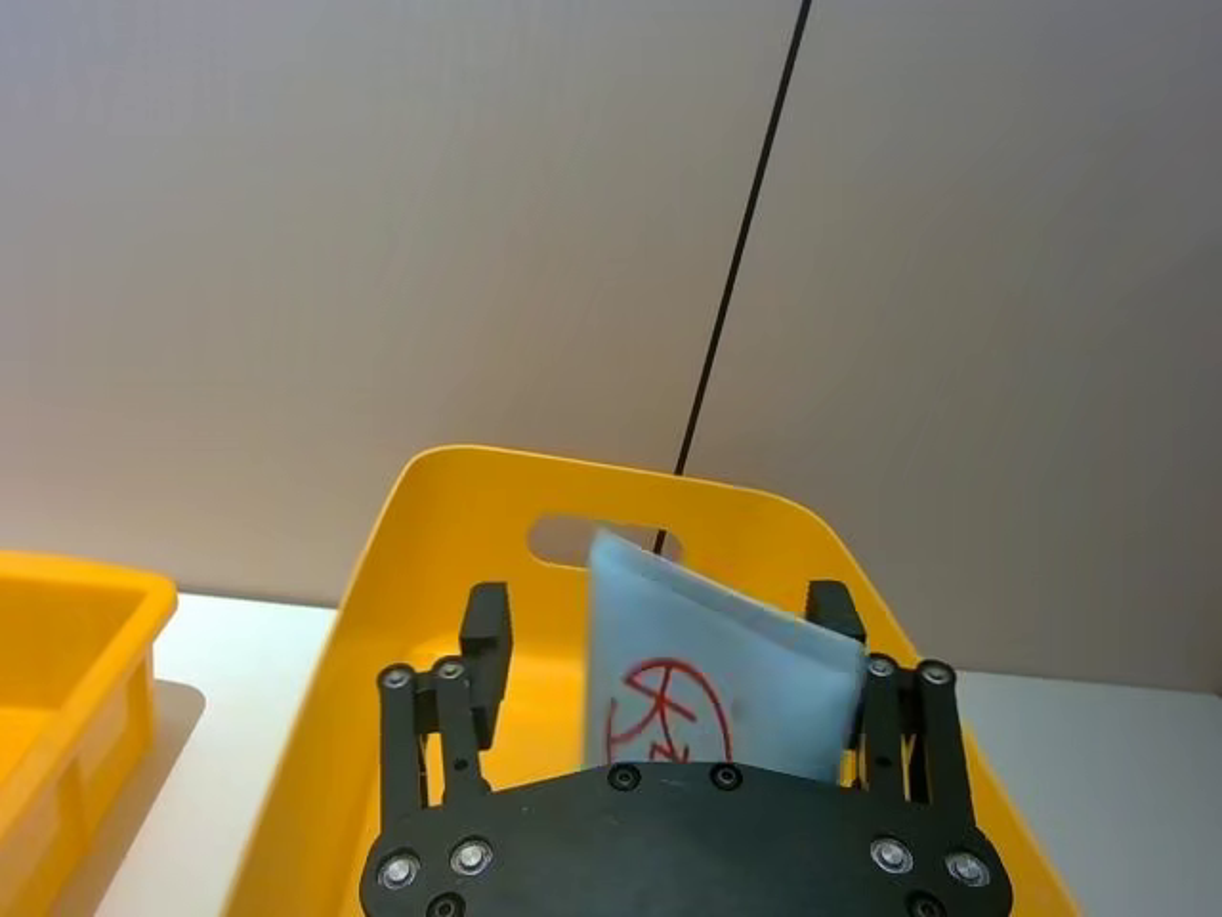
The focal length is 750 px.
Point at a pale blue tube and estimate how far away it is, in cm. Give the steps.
Pixel: (718, 671)
Opposite edges: (587, 647), (859, 665)
Size in the image = √((859 - 587)² + (665 - 647)²) = 273 px
Physical size ≈ 5.6 cm
Depth = focal length × physical size / size in the image = 750 × 5.6 / 273 = 15.4 cm
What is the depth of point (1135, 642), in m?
0.497
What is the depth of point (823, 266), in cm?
35.8
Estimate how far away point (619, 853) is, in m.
0.109
